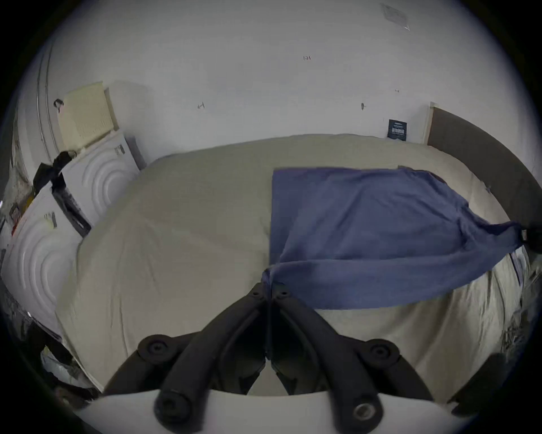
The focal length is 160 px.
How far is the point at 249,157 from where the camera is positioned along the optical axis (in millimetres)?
623

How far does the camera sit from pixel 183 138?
0.881m

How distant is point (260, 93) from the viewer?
28.22 inches

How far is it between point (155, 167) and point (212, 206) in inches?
28.68

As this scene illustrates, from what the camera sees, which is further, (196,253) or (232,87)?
(232,87)

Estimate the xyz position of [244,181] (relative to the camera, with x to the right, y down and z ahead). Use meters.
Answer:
(-0.080, -0.107, 0.464)

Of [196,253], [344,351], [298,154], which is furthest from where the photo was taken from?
[298,154]

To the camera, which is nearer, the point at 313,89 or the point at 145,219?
the point at 145,219

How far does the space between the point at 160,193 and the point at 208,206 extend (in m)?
0.275

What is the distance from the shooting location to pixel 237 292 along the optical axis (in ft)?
0.733

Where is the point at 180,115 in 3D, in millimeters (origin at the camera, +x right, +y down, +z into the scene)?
(-578, -647, 775)

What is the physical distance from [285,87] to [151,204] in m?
0.866

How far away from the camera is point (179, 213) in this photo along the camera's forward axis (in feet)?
1.262

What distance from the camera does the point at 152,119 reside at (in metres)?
0.759

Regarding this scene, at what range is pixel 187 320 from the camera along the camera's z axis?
0.190m

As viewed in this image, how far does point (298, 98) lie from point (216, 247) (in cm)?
88.7

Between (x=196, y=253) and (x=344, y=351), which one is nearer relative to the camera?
(x=344, y=351)

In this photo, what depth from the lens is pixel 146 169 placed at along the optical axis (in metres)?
0.802

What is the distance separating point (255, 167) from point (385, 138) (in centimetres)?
87.4

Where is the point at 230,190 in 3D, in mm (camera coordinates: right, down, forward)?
(-114, -78, 436)

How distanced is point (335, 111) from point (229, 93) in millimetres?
624

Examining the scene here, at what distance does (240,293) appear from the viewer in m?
0.222

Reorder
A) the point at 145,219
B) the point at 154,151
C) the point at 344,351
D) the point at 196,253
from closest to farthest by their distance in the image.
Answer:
the point at 344,351, the point at 196,253, the point at 145,219, the point at 154,151
